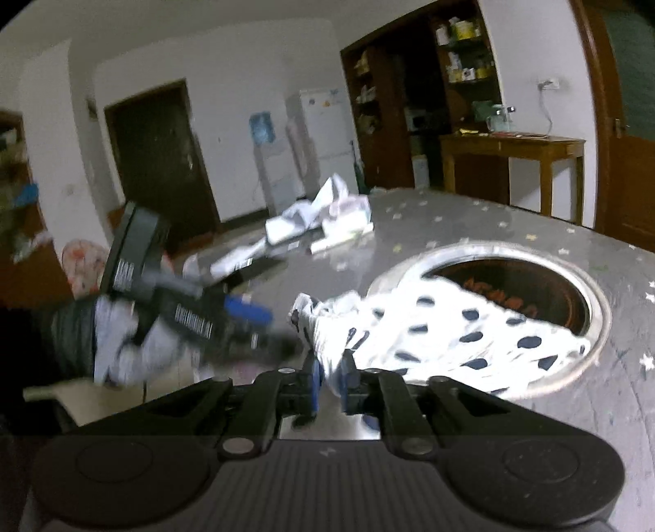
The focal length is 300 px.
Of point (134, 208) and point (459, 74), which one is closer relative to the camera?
point (134, 208)

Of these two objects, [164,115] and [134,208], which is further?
[164,115]

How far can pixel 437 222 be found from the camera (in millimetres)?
582

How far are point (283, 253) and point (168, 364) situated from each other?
14.24 inches

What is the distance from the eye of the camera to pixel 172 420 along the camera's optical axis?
6.2 centimetres

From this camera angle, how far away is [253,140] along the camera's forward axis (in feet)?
10.898

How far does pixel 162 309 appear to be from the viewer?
0.718 ft

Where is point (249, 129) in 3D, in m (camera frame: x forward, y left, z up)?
(3.258, 0.942, 1.865)

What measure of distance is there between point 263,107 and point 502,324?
378.0 centimetres

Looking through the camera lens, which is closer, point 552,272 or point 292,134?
point 552,272

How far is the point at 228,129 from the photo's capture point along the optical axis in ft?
10.429

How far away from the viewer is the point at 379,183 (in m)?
3.812

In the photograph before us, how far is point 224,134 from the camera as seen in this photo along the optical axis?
3.181 m

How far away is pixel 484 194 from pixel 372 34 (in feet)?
7.300

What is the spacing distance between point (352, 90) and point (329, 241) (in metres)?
3.782

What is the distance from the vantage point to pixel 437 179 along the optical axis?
3562 mm

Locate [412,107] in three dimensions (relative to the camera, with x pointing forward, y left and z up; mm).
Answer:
(3289, -1077, 2233)

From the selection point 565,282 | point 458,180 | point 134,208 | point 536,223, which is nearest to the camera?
point 134,208

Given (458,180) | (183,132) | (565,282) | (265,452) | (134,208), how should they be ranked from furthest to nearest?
1. (183,132)
2. (458,180)
3. (565,282)
4. (134,208)
5. (265,452)

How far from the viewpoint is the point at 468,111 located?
2.282 metres

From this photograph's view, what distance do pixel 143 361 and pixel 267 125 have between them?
12.042 feet

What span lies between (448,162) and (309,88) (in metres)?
2.487

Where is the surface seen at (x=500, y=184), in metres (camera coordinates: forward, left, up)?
(2.178, -1.466, 0.841)
